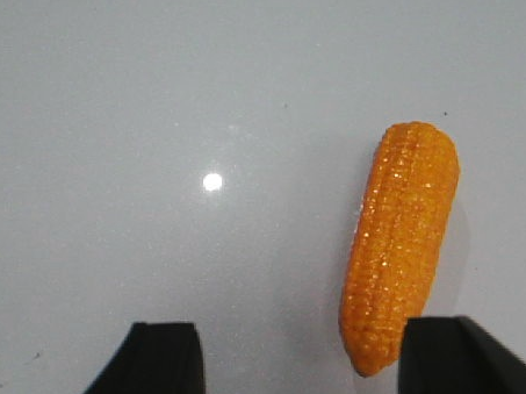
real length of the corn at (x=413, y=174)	0.132 metres
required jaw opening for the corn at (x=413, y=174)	0.041 metres
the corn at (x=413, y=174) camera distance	0.284 metres
